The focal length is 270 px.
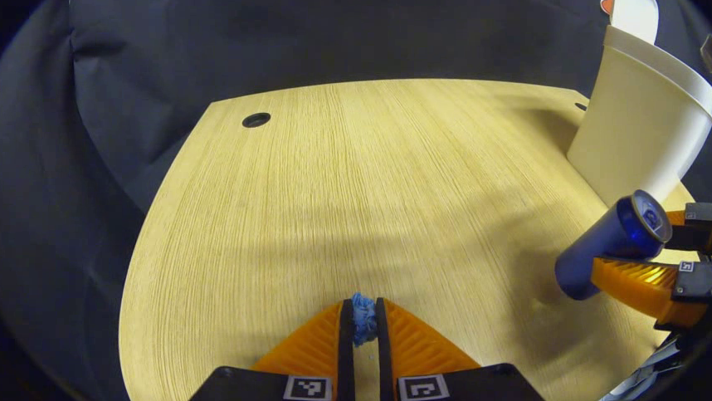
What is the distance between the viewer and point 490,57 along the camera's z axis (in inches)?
14.58

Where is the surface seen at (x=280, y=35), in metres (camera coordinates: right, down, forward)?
(-0.127, -0.308, 0.347)

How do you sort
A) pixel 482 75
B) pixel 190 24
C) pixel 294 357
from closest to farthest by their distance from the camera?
pixel 294 357 < pixel 190 24 < pixel 482 75

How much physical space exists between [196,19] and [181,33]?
0.041 m

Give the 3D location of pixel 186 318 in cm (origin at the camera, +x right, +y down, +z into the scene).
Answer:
(-15.0, 12.0, 17.8)

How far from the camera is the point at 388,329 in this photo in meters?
0.109

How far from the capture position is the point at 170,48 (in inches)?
12.23

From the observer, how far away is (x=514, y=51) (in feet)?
1.140

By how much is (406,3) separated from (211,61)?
13.84 inches

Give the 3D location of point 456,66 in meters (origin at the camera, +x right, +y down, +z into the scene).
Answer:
(0.184, -0.275, 0.402)

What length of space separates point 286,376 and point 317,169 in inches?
10.61

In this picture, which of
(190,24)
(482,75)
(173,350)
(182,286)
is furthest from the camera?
(482,75)

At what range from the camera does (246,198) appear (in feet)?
0.951

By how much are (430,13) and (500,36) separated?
0.434ft

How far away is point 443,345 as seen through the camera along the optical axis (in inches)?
3.51

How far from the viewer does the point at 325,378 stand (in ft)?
0.212

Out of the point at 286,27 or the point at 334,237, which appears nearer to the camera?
the point at 334,237

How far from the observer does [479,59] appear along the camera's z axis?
14.87 inches

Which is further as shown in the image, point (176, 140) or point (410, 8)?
point (176, 140)

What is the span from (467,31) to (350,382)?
502 mm

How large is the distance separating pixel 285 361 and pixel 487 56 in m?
0.531

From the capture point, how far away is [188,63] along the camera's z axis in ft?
1.149

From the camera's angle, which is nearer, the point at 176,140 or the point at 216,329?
the point at 216,329
